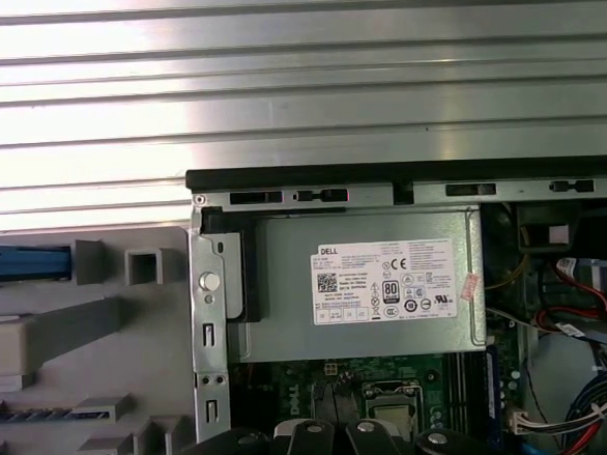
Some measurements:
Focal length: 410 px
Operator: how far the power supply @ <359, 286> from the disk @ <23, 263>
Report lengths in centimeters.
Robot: Around 22.8 centimeters.
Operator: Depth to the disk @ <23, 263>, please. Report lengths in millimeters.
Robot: Depth: 277 millimeters.
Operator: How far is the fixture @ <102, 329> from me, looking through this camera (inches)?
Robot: About 13.1 inches from the camera.
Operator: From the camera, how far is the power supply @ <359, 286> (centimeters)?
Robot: The depth is 21.8 centimeters.
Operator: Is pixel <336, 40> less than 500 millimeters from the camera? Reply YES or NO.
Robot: YES.
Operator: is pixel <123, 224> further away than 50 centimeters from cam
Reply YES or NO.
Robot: NO.
